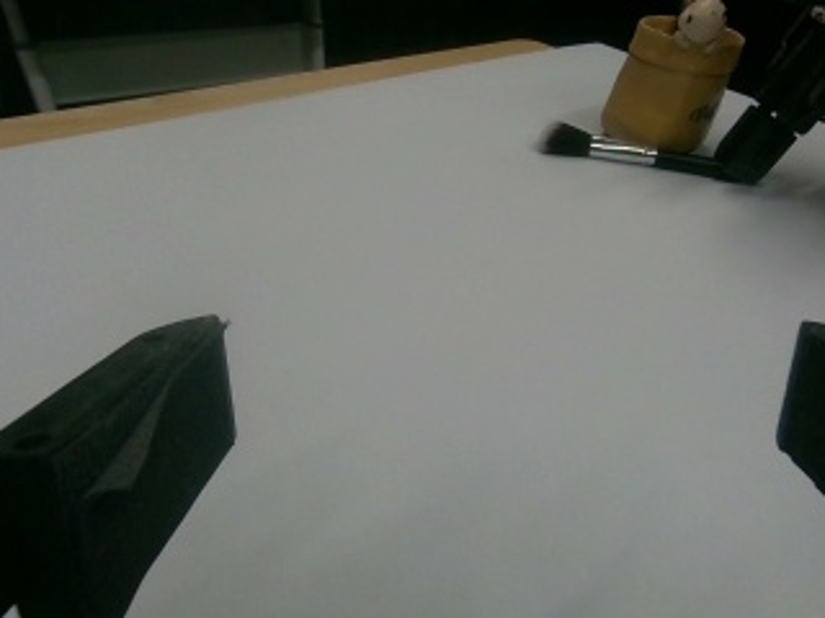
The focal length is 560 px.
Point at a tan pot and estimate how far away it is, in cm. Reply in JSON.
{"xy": [674, 86], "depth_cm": 37.1}
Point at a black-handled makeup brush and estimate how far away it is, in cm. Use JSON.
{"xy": [635, 153], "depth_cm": 38.7}
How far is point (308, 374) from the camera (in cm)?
21.4
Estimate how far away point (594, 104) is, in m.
0.483
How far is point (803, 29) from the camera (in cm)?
35.0
